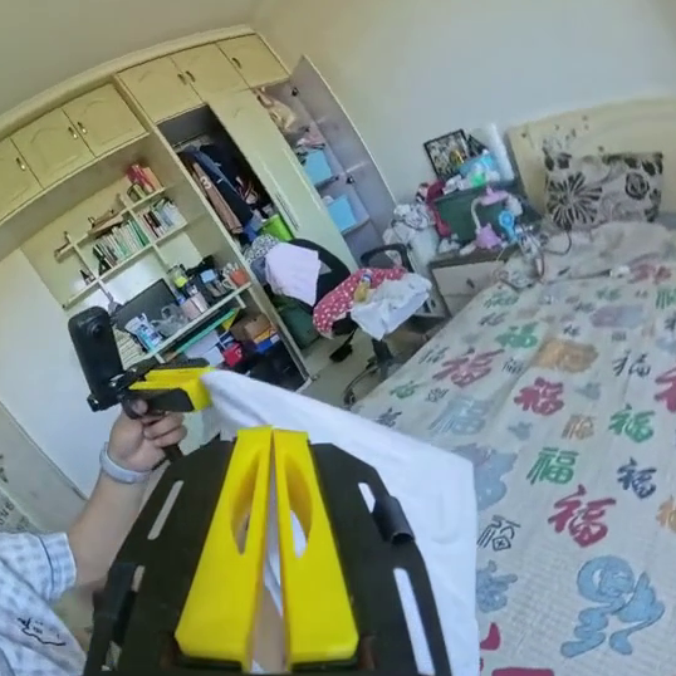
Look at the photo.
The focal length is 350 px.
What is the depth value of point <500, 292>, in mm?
1633 millimetres.
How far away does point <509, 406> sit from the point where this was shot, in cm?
92 centimetres.
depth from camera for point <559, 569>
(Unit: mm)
468 millimetres.
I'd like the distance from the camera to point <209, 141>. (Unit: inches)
106 inches.
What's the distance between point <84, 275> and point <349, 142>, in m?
2.47 metres.
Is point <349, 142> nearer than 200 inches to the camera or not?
Yep.
